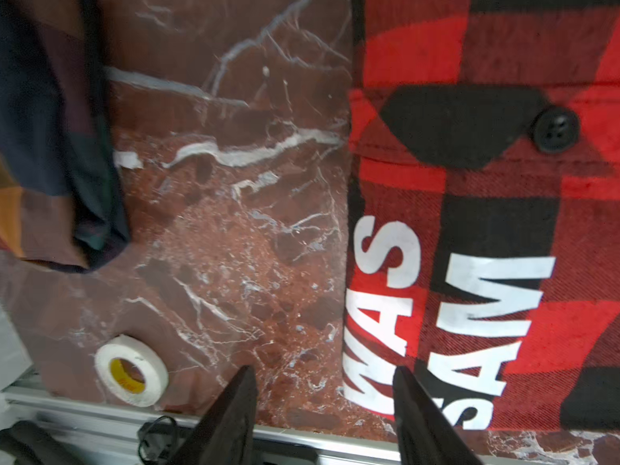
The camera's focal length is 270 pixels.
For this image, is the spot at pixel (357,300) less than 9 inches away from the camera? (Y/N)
Y

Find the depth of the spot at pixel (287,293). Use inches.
7.9 inches

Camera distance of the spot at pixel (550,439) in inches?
7.0 inches

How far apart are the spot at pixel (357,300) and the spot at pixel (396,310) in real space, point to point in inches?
0.7 inches

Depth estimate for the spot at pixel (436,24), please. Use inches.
3.1 inches

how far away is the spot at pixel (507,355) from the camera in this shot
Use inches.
4.4 inches

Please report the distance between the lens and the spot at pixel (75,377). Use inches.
12.4 inches

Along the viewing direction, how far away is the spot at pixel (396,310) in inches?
4.7 inches

